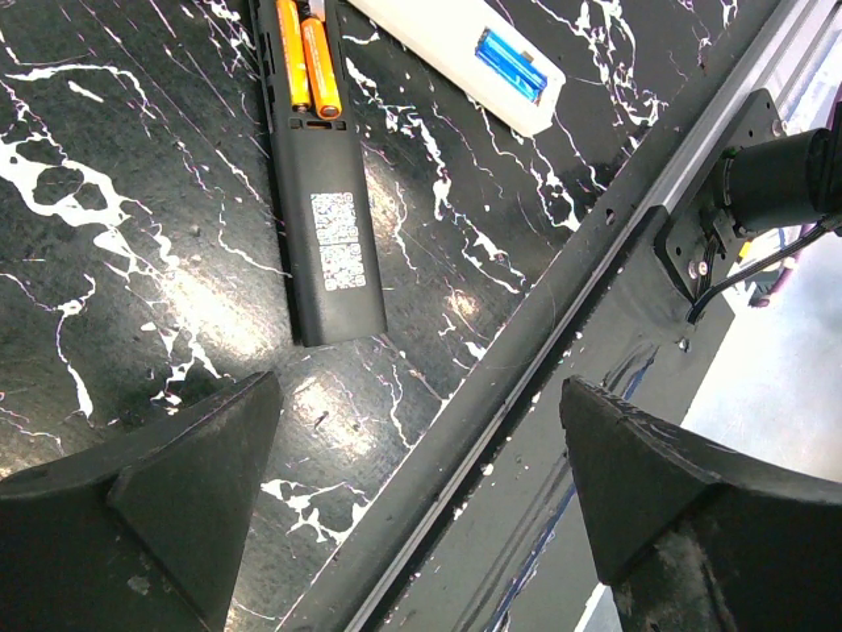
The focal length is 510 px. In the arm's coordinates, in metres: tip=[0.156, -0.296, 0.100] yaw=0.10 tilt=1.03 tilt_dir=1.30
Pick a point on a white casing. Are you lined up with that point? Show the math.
White casing: pixel (440, 29)
Where the gripper would land if lowered straight down: (311, 373)
Error right in the image ≈ 0.050 m
Error up in the image ≈ 0.163 m
Image right, in the arm's axes = (cos(yaw), sin(yaw)) = (cos(0.10), sin(0.10)) = (0.995, 0.100)
Image up, in the arm's axes = (-sin(yaw), cos(yaw)) = (-0.100, 0.995)
Move = error right · image right + error up · image up = 0.050 · (0.995, 0.100) + 0.163 · (-0.100, 0.995) = (0.033, 0.167) m
Goal = tip + move = (0.156, -0.296) + (0.033, 0.167) = (0.189, -0.129) m
Length of the move = √(0.033² + 0.167²) = 0.170 m
Lined up (within 0.02 m)? 0.170 ≥ 0.02, so no
